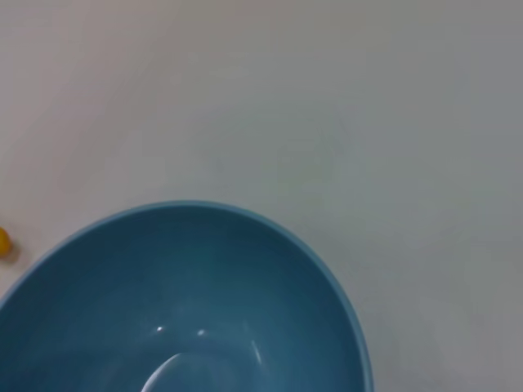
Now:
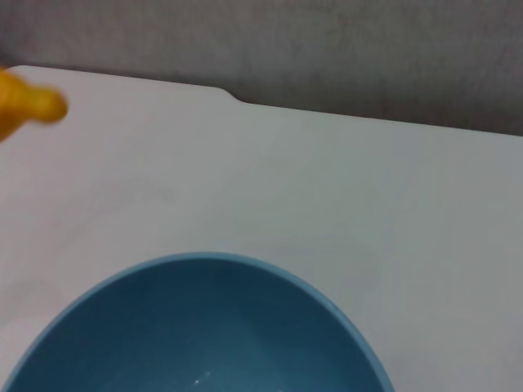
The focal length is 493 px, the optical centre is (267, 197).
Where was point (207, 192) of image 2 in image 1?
[109, 49]
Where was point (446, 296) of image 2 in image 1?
[373, 159]
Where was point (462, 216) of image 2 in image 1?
[398, 69]
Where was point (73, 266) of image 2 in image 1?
out of view
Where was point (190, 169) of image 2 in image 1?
[89, 21]
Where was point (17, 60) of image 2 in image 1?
out of view
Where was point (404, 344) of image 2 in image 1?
[324, 212]
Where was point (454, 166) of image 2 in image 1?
[395, 12]
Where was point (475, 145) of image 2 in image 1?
out of view
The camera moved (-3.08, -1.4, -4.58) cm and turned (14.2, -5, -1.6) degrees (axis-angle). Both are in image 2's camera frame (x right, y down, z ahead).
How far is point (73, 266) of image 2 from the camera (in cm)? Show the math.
In image 1: out of view, so can't triangulate
Depth by eye ≈ 42.1 cm
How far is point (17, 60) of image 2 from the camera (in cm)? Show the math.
In image 1: out of view, so can't triangulate
Depth by eye ≈ 76.9 cm
